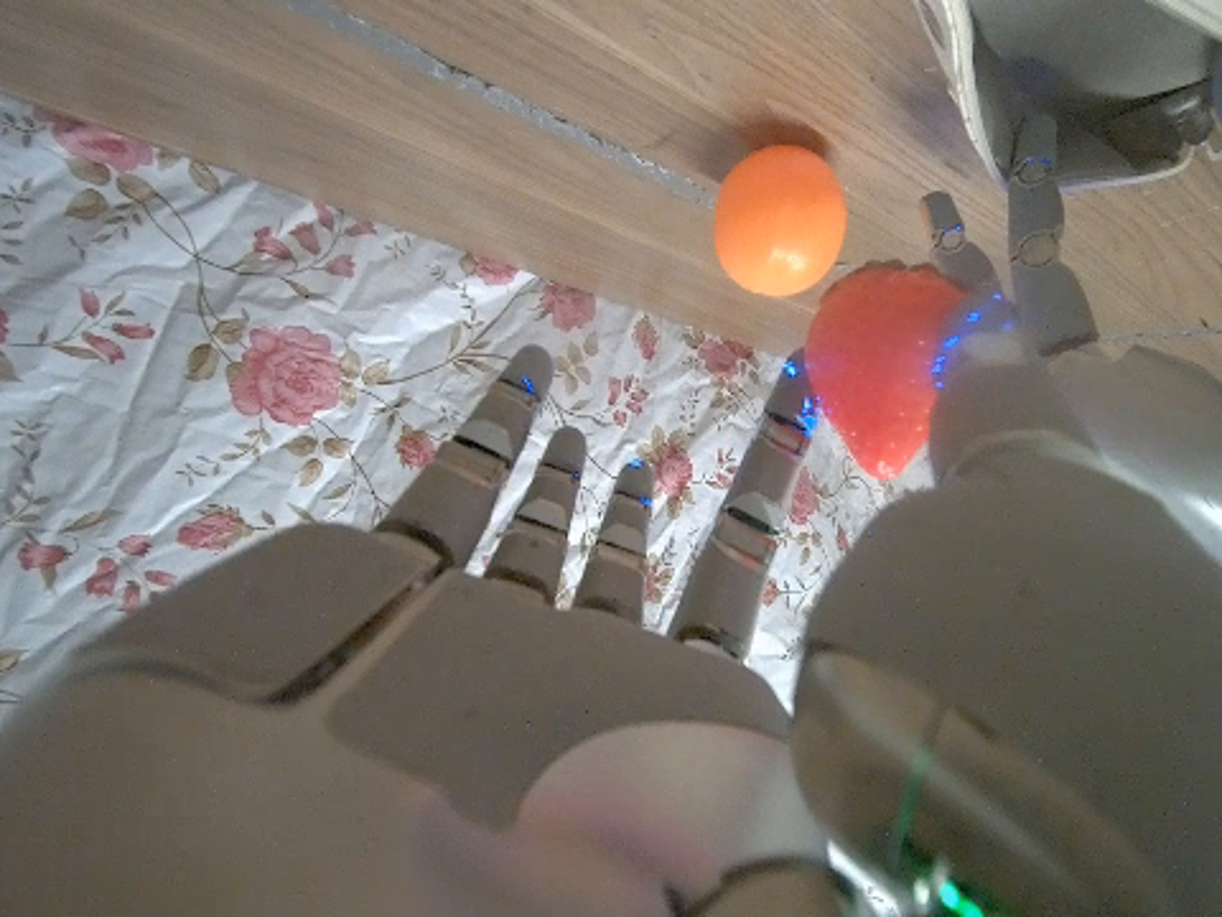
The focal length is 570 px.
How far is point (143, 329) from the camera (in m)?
0.43
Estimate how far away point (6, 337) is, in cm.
39.2
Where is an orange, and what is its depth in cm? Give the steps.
Pixel: (782, 205)
Endpoints: (716, 220), (843, 220)
Apparent size = 843 - 716 = 127 px
Real size: about 6.9 cm
Depth = focal length * real size / apparent size = 570 * 6.9 / 127 = 31.0 cm
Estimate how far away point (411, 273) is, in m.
0.52
